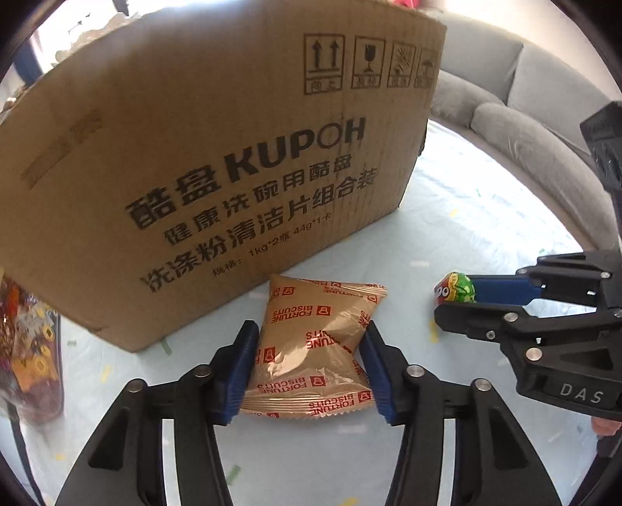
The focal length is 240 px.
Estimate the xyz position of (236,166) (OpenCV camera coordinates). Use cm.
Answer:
(-2.5, -3.5, 7.6)

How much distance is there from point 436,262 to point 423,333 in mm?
56

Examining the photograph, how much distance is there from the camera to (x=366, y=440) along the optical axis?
0.096 meters

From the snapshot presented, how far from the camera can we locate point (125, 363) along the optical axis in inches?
4.61

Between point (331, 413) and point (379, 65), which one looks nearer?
point (379, 65)

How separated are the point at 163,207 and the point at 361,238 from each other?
132 mm

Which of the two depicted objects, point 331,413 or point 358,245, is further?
point 358,245

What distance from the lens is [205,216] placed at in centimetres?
8.5

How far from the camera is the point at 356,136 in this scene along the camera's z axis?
95 mm

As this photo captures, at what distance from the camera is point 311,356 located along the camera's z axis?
9.4cm

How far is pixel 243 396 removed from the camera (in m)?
0.084

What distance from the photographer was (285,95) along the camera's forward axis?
0.064m

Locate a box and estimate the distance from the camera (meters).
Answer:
[217,164], 0.071 meters

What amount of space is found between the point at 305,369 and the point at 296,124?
3.73 inches

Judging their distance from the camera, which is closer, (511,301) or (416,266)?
(511,301)

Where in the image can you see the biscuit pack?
[315,346]

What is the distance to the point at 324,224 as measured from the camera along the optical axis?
13.7 cm

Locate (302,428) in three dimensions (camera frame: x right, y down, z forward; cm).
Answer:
(-0.3, 8.4, 10.2)

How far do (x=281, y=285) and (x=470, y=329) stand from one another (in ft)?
0.326
